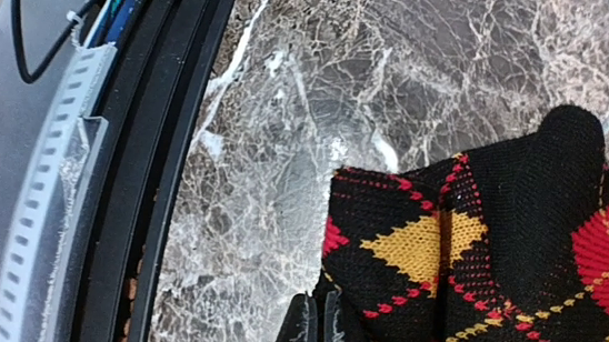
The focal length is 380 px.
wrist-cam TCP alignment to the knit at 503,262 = 4.3 centimetres right, 2.3 centimetres up
